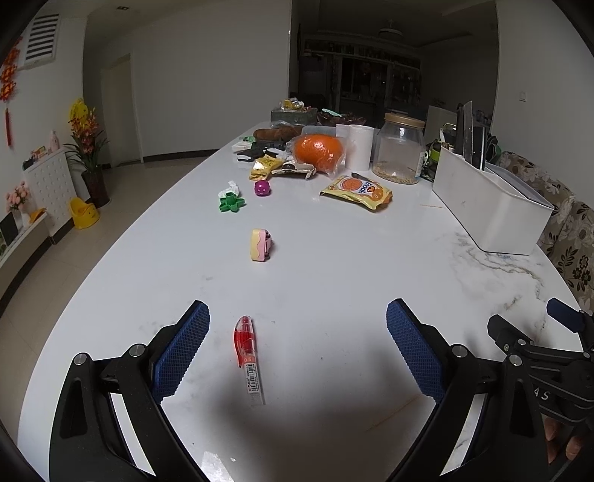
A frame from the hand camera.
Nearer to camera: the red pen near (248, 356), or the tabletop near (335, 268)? red pen
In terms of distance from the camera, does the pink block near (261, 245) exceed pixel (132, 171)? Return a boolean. false
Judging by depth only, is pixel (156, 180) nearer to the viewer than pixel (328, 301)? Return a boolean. false
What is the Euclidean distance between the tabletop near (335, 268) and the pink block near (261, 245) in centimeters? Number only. 8.3
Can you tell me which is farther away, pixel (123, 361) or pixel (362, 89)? pixel (362, 89)
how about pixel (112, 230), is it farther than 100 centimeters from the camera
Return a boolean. true
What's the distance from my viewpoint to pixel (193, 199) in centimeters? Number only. 36.9
